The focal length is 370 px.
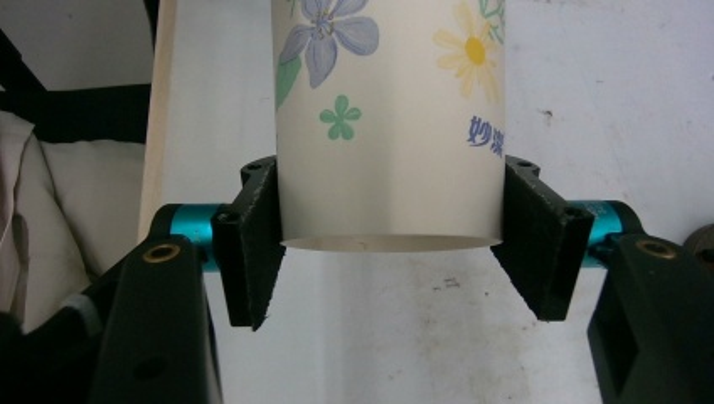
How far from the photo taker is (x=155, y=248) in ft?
0.215

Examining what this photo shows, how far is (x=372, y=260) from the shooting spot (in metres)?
0.211

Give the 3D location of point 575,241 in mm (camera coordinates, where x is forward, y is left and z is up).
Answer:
(68, -41, -8)

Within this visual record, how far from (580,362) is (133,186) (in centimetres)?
39.7

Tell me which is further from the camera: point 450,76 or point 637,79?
point 637,79

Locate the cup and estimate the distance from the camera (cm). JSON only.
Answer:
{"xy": [388, 127], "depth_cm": 6.5}

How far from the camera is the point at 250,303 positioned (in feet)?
0.243

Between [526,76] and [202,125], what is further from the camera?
[526,76]

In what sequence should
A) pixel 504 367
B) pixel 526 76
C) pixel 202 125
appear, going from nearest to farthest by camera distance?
1. pixel 504 367
2. pixel 202 125
3. pixel 526 76

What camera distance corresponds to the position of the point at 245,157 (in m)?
0.227

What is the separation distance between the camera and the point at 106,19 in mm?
1035

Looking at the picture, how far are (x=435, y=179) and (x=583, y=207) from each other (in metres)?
0.030

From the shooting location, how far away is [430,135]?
2.58 inches

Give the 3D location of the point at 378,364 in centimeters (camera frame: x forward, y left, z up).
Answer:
(19.1, -1.1, -8.5)

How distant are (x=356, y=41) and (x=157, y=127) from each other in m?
0.208

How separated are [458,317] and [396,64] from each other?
0.172m

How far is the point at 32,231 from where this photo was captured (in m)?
0.318

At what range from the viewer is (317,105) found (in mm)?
69
